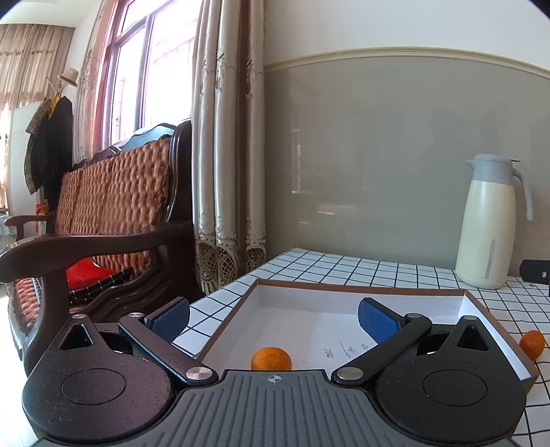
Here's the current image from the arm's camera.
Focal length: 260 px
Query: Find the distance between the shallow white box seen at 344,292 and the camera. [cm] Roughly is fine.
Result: around 35 cm
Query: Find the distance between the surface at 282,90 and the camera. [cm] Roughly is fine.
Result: around 67 cm
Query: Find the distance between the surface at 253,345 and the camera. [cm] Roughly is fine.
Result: around 29 cm
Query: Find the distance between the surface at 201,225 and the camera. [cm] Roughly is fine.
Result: around 69 cm
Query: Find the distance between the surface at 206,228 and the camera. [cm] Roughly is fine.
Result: around 68 cm
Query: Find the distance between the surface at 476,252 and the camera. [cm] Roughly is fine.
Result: around 40 cm
